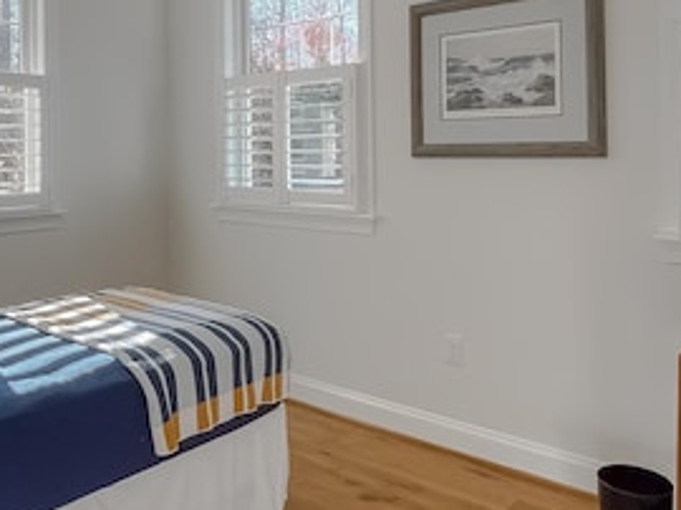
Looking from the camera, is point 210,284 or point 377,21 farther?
point 210,284

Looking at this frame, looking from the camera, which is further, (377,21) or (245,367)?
(377,21)

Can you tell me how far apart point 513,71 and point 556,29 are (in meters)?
0.23

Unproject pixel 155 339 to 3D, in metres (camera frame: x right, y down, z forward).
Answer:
(-0.57, 0.25, 2.19)

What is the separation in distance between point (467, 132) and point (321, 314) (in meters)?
1.19

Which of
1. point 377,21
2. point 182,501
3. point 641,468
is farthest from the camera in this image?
point 377,21

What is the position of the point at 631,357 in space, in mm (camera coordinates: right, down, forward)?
(1006, 330, 2714)

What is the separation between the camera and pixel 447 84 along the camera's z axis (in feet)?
9.73

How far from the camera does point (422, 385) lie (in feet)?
10.7

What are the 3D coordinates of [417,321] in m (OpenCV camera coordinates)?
(0.32, 0.27, 3.25)

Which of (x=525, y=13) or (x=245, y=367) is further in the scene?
(x=525, y=13)

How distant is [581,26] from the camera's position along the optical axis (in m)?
2.62

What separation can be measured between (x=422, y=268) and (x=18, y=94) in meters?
2.17

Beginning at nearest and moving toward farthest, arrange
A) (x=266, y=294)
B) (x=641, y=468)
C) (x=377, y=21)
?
(x=641, y=468) < (x=377, y=21) < (x=266, y=294)

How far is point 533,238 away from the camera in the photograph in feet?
9.40

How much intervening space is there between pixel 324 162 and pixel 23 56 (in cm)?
165

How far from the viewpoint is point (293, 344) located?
3746 millimetres

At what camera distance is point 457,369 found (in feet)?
10.3

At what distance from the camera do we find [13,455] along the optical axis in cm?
171

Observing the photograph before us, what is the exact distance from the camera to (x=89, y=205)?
12.4 feet

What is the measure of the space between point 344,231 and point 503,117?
3.13 feet

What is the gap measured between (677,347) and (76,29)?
10.2 ft

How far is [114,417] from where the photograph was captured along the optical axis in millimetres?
1925
